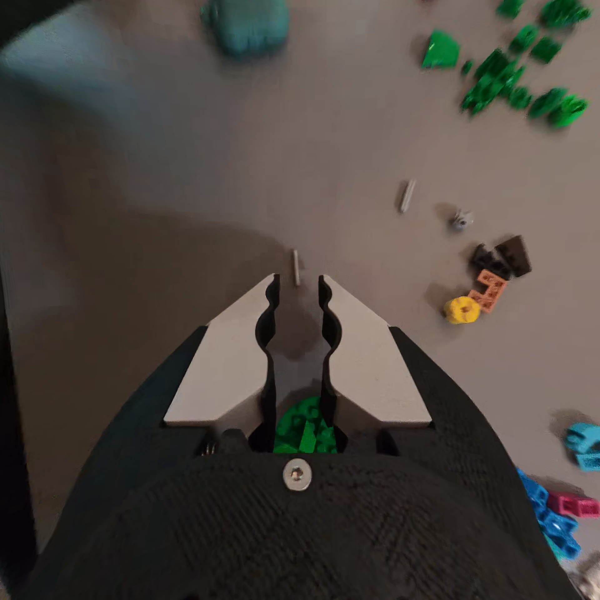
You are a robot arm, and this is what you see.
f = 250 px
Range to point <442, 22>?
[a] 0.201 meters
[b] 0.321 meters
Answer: a
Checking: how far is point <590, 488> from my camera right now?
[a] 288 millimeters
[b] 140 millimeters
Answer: b
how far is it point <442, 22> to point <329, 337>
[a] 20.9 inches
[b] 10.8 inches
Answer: b
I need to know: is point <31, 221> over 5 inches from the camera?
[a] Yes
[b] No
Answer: a
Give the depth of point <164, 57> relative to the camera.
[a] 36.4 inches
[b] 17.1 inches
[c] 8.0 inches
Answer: c
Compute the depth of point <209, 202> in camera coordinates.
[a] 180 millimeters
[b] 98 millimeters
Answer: a
